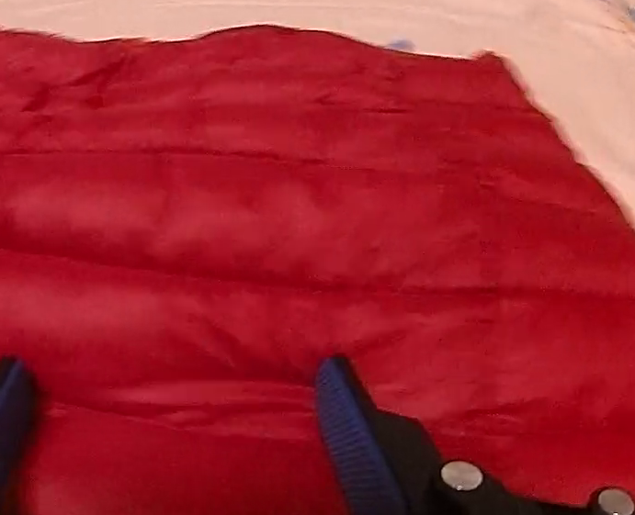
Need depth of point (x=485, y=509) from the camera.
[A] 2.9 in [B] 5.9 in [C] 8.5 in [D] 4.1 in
A

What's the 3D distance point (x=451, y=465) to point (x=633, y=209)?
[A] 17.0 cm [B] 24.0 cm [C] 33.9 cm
B

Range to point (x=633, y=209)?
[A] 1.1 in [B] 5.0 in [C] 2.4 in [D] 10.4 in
D

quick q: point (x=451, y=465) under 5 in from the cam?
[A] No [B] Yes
B

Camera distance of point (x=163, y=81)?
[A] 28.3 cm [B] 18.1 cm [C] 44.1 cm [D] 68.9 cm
B

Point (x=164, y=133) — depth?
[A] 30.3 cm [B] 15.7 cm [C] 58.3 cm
B

